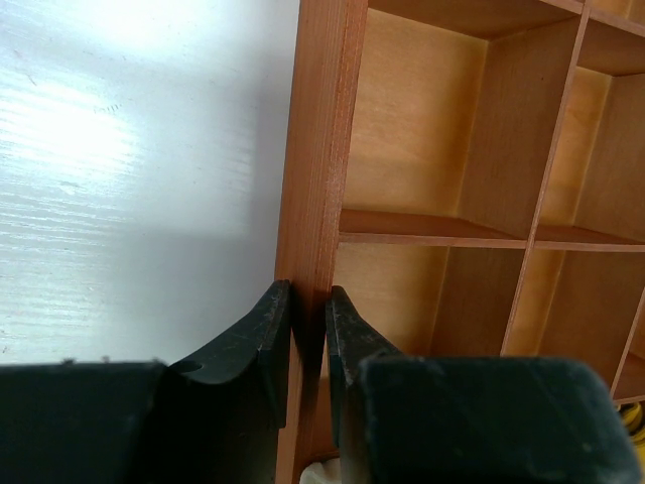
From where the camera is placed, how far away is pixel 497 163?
166 millimetres

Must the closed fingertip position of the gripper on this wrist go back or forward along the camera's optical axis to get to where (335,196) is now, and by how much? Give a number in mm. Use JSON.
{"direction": "back", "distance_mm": 38}

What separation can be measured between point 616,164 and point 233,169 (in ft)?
0.616

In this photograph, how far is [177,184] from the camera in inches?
5.64

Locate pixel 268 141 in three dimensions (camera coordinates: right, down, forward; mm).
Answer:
(-22, -41, 151)

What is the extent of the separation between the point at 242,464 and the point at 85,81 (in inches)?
4.88

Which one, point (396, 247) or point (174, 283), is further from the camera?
point (396, 247)

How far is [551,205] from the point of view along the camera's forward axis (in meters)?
0.205

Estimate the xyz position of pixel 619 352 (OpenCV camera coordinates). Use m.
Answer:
(0.146, 0.052, 0.194)

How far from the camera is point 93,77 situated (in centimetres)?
12.5

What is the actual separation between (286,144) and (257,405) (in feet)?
0.350

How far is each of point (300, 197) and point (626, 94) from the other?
177mm

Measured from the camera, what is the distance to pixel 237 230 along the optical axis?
15.7 cm

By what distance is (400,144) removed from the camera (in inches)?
6.68

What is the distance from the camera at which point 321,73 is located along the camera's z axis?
116mm

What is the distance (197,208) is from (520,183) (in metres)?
0.127

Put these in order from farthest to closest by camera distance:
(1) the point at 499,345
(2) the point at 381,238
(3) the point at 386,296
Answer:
1. (3) the point at 386,296
2. (1) the point at 499,345
3. (2) the point at 381,238

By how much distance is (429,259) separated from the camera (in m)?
0.189

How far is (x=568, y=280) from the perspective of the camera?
217 mm

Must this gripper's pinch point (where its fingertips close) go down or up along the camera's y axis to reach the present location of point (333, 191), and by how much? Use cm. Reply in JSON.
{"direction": "up", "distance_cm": 3.2}

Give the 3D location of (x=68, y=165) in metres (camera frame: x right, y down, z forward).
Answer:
(-0.085, -0.027, 0.129)

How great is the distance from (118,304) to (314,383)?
80 millimetres

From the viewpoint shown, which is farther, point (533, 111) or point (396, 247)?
point (396, 247)

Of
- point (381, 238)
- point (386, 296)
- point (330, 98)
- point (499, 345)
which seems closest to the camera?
point (330, 98)

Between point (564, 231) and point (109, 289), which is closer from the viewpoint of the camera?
point (109, 289)

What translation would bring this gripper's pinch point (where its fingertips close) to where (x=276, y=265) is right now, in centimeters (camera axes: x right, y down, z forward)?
(-1.4, -0.9, 1.4)

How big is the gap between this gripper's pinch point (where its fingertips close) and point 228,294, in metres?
0.037
